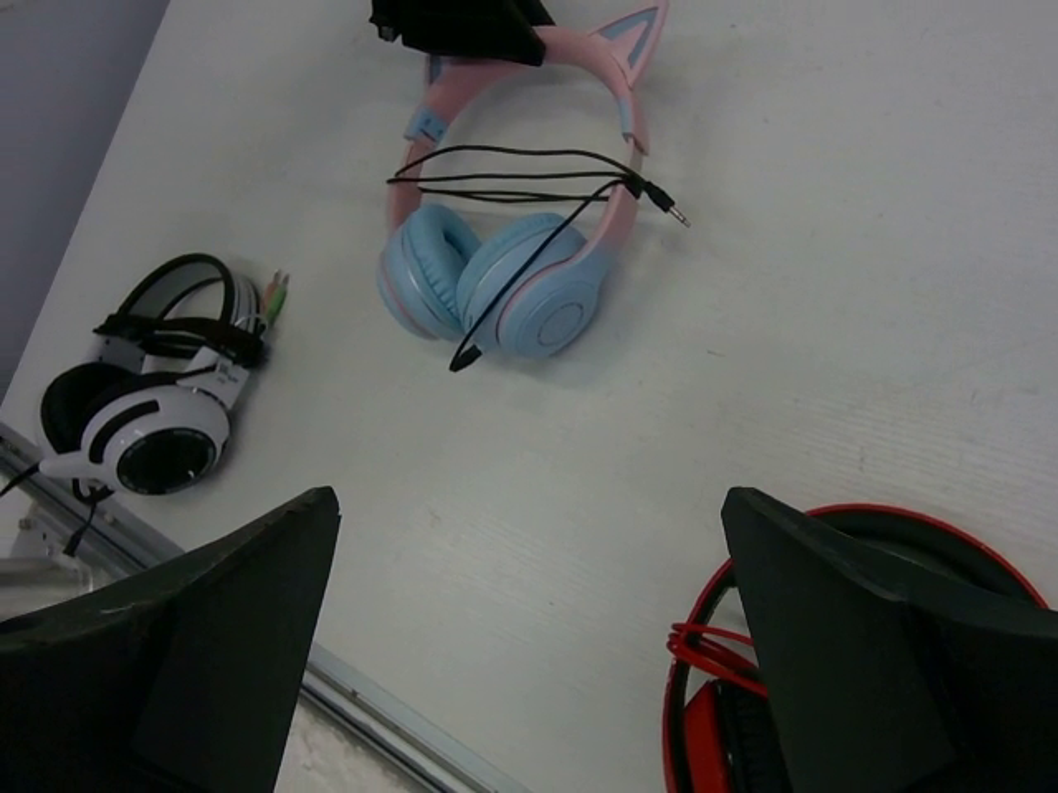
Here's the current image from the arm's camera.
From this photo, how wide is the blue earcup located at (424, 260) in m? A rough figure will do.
About 0.05 m, judging by the image.

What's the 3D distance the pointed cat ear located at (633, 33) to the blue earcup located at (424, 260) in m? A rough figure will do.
Best guess: 0.18 m.

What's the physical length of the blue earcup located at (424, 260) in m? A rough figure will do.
Estimated 0.08 m.

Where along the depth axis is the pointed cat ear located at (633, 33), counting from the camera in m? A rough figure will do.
Roughly 0.37 m from the viewpoint.

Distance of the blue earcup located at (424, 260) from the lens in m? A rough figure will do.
0.35 m or so.

